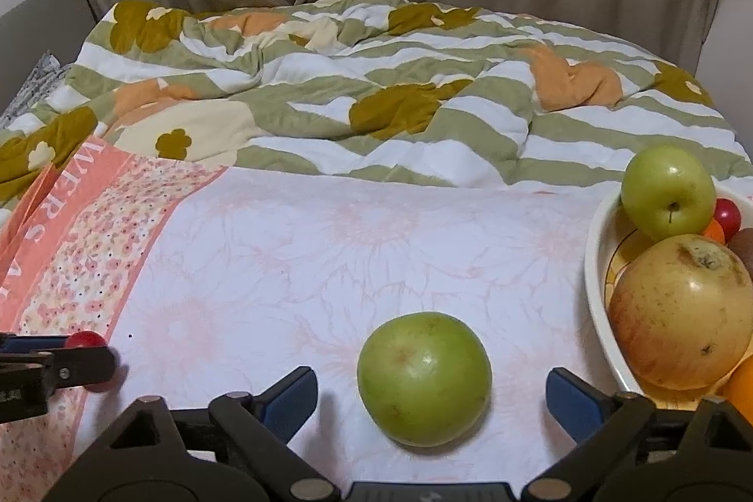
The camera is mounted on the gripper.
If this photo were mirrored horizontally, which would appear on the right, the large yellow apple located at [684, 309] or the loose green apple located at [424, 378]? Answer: the loose green apple
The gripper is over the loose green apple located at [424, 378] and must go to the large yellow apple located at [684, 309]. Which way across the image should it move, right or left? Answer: right
